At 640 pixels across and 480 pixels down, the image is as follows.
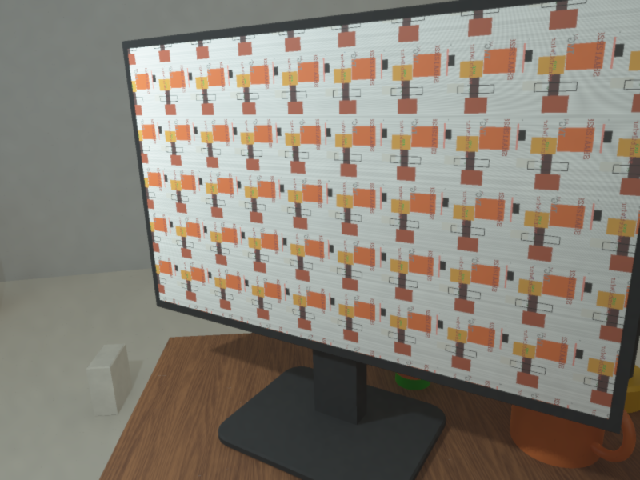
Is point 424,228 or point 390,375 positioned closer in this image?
point 424,228

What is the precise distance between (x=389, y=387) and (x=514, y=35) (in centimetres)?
44.0

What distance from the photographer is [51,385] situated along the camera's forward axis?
2029 mm

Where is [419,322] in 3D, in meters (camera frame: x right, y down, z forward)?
(0.093, 0.077, 0.467)

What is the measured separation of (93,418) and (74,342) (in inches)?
26.89

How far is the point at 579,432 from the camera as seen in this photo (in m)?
0.48

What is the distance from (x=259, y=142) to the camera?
0.51 meters

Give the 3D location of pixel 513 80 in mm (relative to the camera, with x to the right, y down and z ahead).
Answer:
(145, -119, 373)

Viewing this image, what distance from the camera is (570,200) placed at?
0.37 meters

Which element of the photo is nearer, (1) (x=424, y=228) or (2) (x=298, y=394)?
(1) (x=424, y=228)

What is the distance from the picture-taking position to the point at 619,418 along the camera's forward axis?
396 millimetres

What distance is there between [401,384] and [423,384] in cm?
2.8

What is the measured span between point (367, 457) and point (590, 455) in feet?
0.72

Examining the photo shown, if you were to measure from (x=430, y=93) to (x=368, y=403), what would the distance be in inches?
14.38

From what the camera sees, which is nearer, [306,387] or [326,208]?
[326,208]

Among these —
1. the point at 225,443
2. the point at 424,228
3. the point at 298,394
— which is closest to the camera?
the point at 424,228

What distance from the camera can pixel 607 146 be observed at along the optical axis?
35.2 cm

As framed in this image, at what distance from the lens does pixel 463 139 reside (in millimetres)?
403

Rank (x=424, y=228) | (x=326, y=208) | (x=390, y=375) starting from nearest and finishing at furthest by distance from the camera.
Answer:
(x=424, y=228), (x=326, y=208), (x=390, y=375)

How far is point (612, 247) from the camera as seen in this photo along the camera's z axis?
36.7 centimetres

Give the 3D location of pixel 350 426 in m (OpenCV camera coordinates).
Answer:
(0.033, 0.206, 0.552)

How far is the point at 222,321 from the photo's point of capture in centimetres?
61.1

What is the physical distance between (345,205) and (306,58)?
14.0 centimetres
